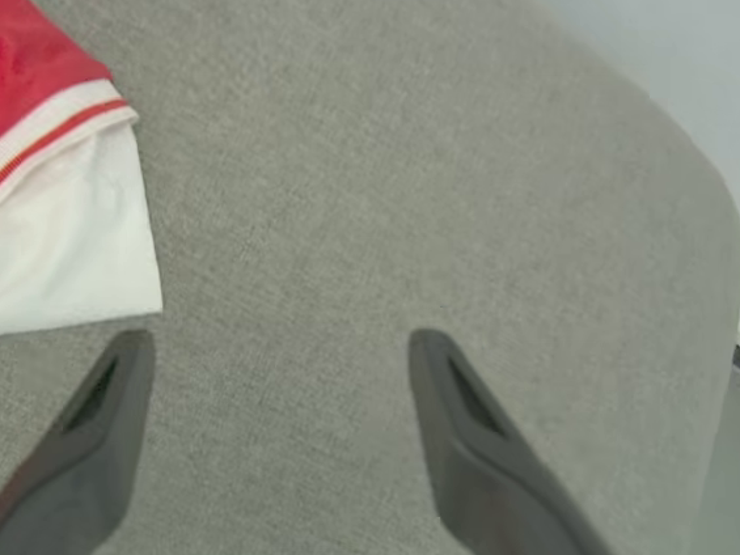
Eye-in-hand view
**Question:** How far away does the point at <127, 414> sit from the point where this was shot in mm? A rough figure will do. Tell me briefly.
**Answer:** Close to 86mm.

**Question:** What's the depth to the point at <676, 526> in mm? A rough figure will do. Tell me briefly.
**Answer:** It's roughly 337mm from the lens.

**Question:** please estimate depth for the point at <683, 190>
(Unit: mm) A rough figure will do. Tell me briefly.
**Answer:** Close to 393mm.

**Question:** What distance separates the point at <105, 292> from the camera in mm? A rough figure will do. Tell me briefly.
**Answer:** The camera is 197mm from the point at <105, 292>.

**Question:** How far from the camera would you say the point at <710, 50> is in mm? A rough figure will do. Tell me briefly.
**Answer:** Looks like 505mm.

